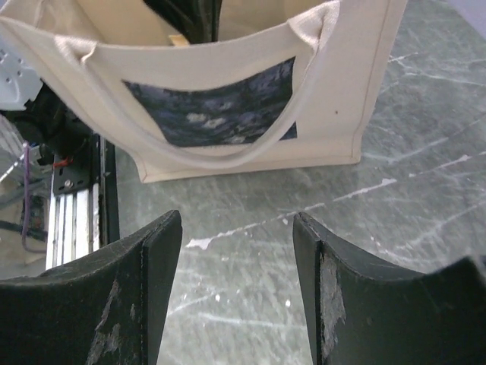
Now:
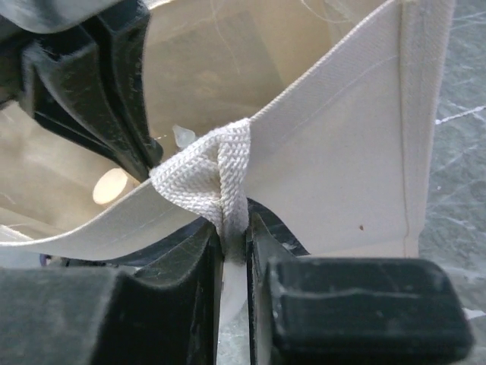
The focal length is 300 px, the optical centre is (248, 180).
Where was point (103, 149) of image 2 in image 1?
[186, 31]
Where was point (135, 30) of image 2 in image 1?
moved
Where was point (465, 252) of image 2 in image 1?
[387, 147]
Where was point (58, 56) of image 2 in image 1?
out of view
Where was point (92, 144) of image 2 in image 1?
[180, 26]
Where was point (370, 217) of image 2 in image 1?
[344, 101]
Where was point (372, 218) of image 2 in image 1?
[345, 102]
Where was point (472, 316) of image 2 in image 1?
[389, 182]
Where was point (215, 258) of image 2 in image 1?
on the gripper
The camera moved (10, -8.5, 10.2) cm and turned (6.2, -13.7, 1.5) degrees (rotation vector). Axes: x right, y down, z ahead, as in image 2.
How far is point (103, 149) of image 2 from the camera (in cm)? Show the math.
Match in image 1: (186, 31)
Lens distortion: small
Without the rotation = (186, 31) rotated by (-6.2, 13.7, -1.5) degrees = (257, 73)
Parallax in x = 257 - 103 = 154 px
Pixels from centre = 257 - 248 = 9 px
Depth = (focal length * move right - pixels from centre * move ahead) / parallax = (300 * 10 - 9 * 10.2) / 154 = (3000 - 91.8) / 154 = 2908.2 / 154 = 18.9 cm
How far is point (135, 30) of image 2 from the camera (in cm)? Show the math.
Match in image 1: it moved, so can't triangulate
Depth ≈ 12.3 cm
